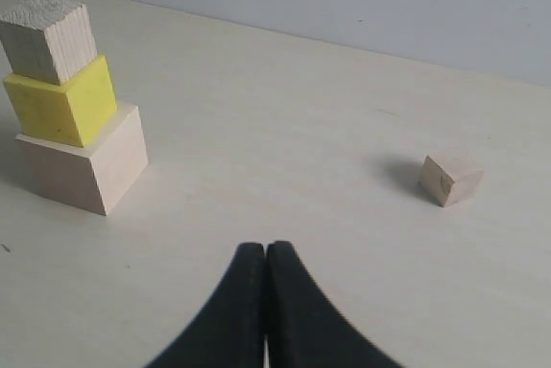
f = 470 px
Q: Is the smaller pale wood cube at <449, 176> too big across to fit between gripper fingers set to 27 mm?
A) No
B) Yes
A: B
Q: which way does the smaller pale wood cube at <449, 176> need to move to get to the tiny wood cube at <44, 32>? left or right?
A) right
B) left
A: B
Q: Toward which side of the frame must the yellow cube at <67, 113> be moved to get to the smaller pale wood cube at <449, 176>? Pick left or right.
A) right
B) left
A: A
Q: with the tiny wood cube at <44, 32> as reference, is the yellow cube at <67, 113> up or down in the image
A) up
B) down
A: B
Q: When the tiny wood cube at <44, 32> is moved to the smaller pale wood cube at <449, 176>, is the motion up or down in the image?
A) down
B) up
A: A
